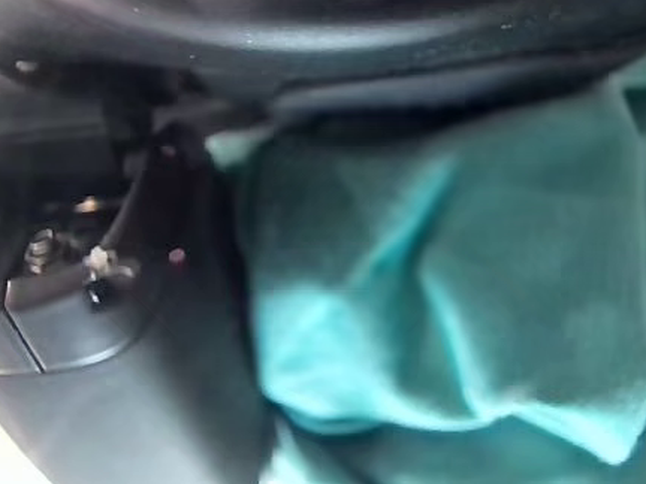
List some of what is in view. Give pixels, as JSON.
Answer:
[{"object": "teal garment", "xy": [467, 306]}]

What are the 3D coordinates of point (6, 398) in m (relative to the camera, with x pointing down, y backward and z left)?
(0.022, -0.061, 0.044)

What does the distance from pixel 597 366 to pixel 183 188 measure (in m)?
0.069

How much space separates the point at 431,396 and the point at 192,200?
0.159ft

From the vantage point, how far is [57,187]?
0.057m

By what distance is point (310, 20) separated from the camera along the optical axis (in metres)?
0.051

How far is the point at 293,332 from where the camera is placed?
0.075 m

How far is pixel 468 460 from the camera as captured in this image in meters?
0.088

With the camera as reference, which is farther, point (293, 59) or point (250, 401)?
point (250, 401)

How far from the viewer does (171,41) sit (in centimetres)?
5.1

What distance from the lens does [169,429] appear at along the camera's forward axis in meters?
0.066

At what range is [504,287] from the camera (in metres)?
0.072

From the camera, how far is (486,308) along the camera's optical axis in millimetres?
72

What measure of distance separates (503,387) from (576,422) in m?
0.014

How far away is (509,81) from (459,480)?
0.230 ft

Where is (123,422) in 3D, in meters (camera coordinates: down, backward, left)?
(0.026, -0.063, 0.029)

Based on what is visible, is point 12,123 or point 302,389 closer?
point 12,123
